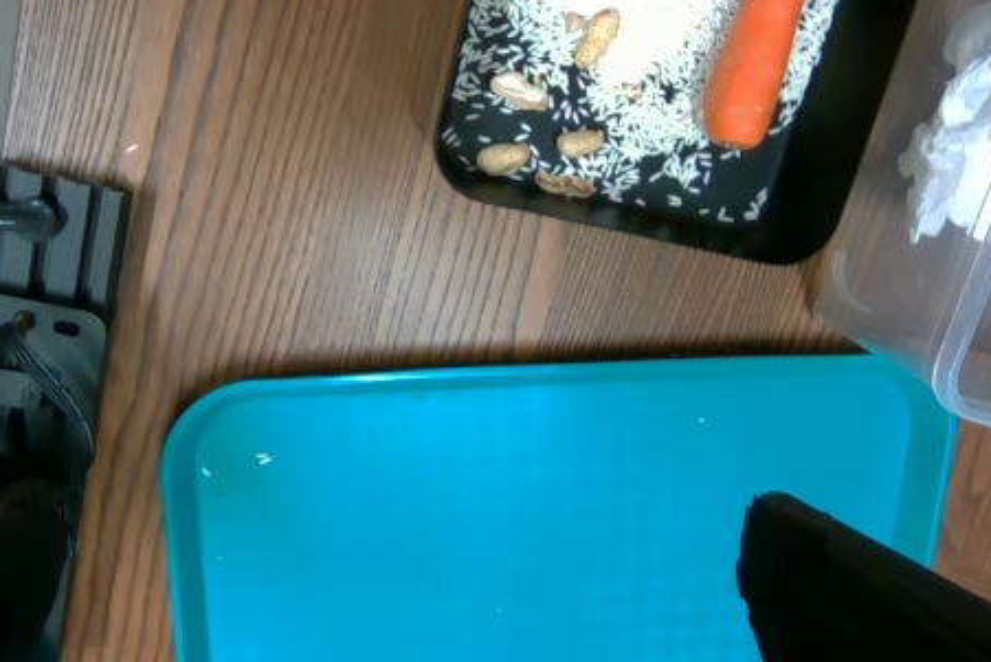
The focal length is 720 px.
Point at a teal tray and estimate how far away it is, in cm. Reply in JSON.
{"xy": [458, 515], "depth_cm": 37.7}
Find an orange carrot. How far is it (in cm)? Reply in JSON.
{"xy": [745, 82], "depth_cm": 31.0}
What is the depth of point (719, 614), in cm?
40.8
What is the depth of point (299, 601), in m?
0.379
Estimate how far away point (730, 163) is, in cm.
34.6
